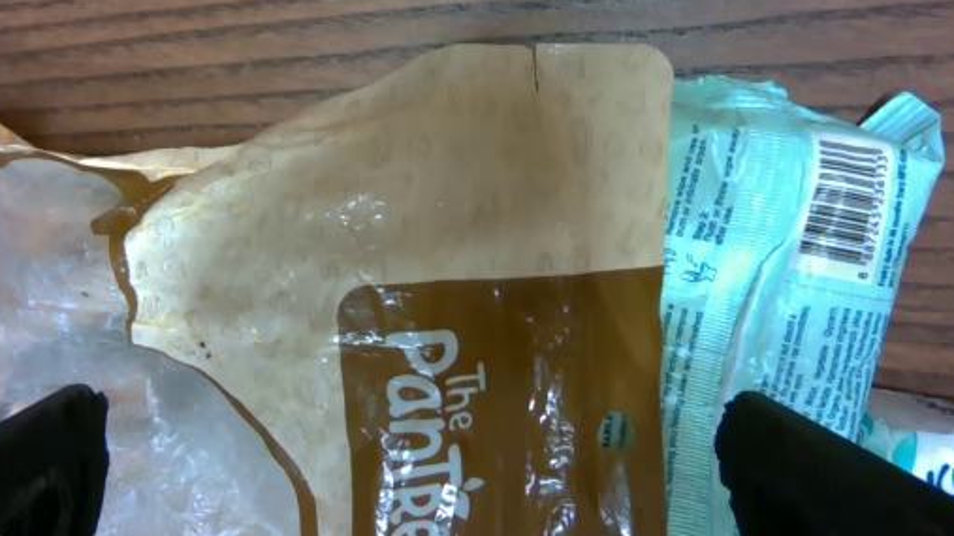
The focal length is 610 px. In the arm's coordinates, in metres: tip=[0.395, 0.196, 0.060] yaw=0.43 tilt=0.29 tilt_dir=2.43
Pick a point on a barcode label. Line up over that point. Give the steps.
Barcode label: pixel (855, 160)
Where the gripper would land: (441, 367)
Error right in the picture: about 0.079 m
Error up in the picture: about 0.038 m
Picture right, in the arm's axes = (cos(yaw), sin(yaw)) = (cos(0.43), sin(0.43)) = (0.909, 0.417)
Picture up, in the arm's axes = (-sin(yaw), cos(yaw)) = (-0.417, 0.909)
Move = error right * picture right + error up * picture up = 0.079 * (0.909, 0.417) + 0.038 * (-0.417, 0.909) = (0.056, 0.067) m
Goal = tip + move = (0.395, 0.196) + (0.056, 0.067) = (0.451, 0.263) m
Distance to move = sqrt(0.056^2 + 0.067^2) = 0.087 m
Lined up before moving (within 0.02 m)? 0.087 >= 0.02, so no
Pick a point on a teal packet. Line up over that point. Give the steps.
Teal packet: pixel (800, 189)
Where the gripper would land: (441, 367)
Error right in the picture: about 0.069 m
Error up in the picture: about 0.032 m
Picture right, in the arm's axes = (cos(yaw), sin(yaw)) = (cos(0.43), sin(0.43)) = (0.909, 0.417)
Picture up, in the arm's axes = (-sin(yaw), cos(yaw)) = (-0.417, 0.909)
Move = error right * picture right + error up * picture up = 0.069 * (0.909, 0.417) + 0.032 * (-0.417, 0.909) = (0.049, 0.058) m
Goal = tip + move = (0.395, 0.196) + (0.049, 0.058) = (0.444, 0.254) m
Distance to move = sqrt(0.049^2 + 0.058^2) = 0.076 m
Lined up before moving (within 0.02 m)? 0.076 >= 0.02, so no
